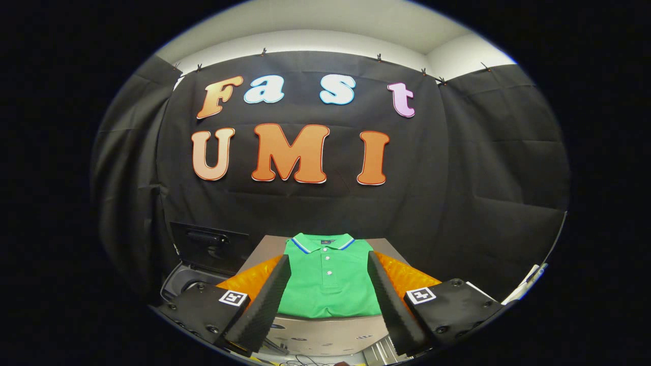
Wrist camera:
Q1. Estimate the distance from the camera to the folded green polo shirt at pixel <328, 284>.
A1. 0.257m.

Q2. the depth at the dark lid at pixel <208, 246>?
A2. 0.438m.

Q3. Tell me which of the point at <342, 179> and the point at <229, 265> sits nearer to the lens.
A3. The point at <229, 265>.

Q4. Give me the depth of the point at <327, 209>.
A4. 0.842m.

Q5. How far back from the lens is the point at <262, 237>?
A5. 0.827m.

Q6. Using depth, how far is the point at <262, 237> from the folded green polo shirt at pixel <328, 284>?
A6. 0.695m.

